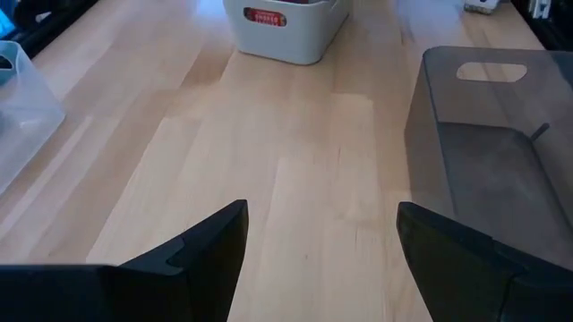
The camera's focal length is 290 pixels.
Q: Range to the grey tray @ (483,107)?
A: 28.7 centimeters.
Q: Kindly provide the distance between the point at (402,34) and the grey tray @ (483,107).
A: 18.8 centimeters.
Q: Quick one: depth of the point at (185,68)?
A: 38.3 centimeters.
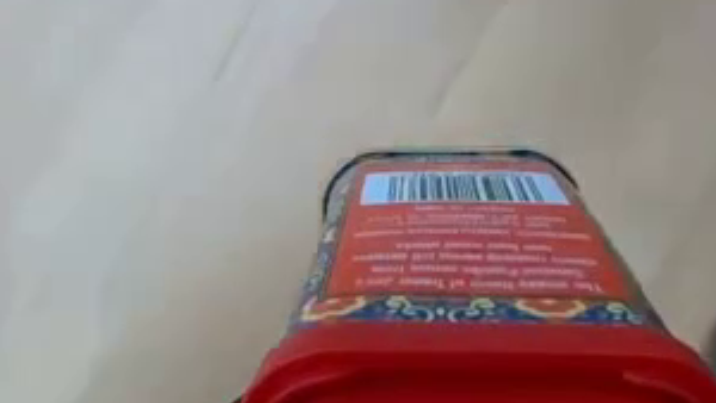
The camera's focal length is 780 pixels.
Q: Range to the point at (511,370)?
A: 6.9 centimeters.
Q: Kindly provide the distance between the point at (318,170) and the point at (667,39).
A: 13.1 centimeters.
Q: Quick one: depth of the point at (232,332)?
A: 23.8 centimeters.
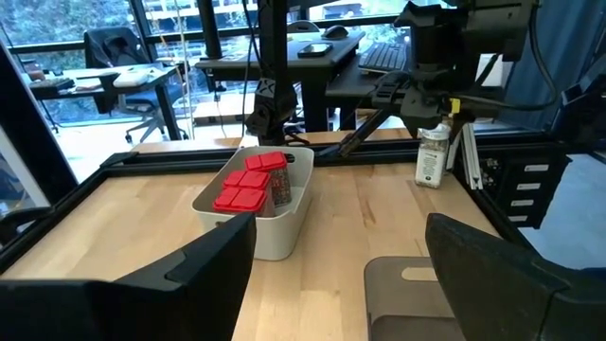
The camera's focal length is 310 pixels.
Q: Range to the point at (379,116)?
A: 58.8 centimeters.
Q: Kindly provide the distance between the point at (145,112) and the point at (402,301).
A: 322.9 centimeters.
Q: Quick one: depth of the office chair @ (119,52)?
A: 291.0 centimeters.
